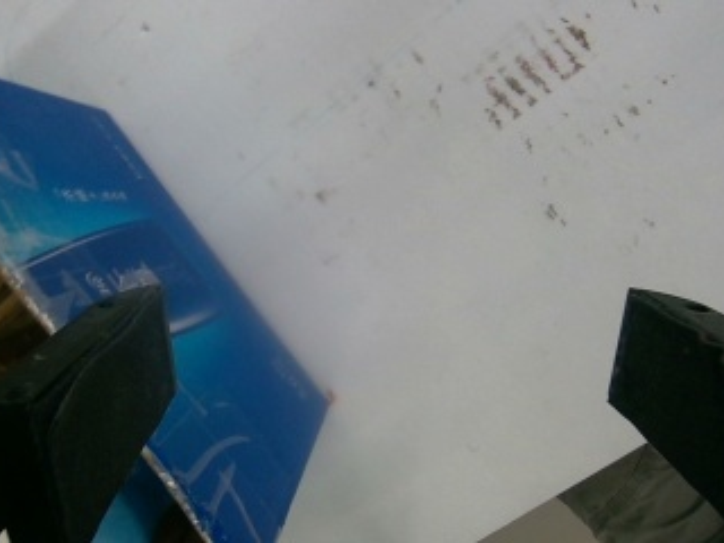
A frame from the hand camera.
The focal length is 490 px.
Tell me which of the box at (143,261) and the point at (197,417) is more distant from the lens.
Farther: the box at (143,261)
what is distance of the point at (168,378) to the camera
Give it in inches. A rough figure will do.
It's about 4 inches away.
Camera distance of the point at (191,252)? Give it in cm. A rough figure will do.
Somewhere near 29 centimetres.
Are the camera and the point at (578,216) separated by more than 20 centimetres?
Yep.
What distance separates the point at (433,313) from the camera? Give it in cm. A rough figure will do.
About 32 centimetres from the camera.
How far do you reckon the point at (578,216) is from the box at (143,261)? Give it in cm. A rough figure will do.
25 centimetres or so.
